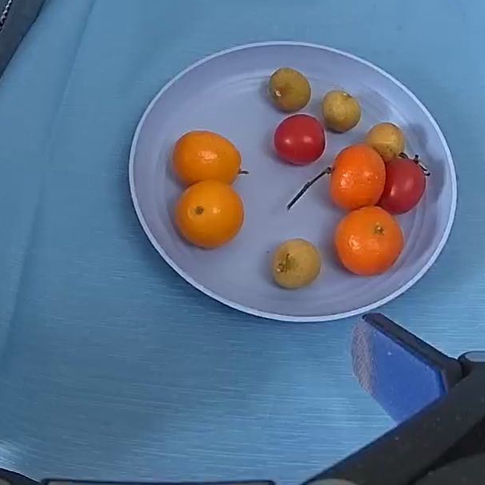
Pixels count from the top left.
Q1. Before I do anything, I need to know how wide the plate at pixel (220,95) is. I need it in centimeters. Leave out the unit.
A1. 19

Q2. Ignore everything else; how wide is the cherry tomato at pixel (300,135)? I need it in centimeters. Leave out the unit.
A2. 3

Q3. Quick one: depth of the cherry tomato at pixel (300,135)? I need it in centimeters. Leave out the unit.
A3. 35

